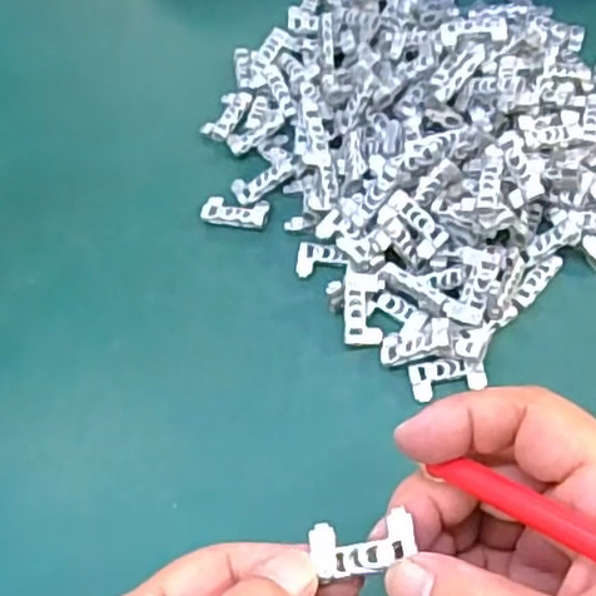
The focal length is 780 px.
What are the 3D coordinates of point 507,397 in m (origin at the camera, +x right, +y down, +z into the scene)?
(0.057, 0.027, 0.206)

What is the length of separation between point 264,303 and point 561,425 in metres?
0.174

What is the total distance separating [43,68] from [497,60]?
25.1cm

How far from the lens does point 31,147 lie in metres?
0.422

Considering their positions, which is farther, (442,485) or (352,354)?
(352,354)

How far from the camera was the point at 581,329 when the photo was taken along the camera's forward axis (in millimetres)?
320

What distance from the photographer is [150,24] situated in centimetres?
46.6

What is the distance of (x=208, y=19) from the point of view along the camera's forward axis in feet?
1.513

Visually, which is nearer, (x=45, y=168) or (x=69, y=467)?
(x=69, y=467)

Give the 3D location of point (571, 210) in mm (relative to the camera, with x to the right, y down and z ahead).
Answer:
(119, -38, 335)

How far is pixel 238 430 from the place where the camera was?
31.6 centimetres

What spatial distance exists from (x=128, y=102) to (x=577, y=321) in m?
0.260

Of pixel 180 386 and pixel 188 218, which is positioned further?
pixel 188 218

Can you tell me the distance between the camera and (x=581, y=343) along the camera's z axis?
0.316 m

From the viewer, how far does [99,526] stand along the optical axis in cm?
29.8

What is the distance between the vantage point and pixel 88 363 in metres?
0.341

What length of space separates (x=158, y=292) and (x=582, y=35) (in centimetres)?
25.5

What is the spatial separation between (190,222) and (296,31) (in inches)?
5.04

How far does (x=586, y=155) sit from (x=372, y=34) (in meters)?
0.132

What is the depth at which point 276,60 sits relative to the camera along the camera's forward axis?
1.374ft

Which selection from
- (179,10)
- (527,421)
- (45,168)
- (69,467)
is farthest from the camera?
(179,10)

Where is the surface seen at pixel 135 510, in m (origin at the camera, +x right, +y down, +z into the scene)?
(-0.062, 0.082, 0.300)

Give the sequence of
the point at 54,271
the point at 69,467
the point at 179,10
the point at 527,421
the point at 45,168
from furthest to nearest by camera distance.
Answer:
the point at 179,10
the point at 45,168
the point at 54,271
the point at 69,467
the point at 527,421
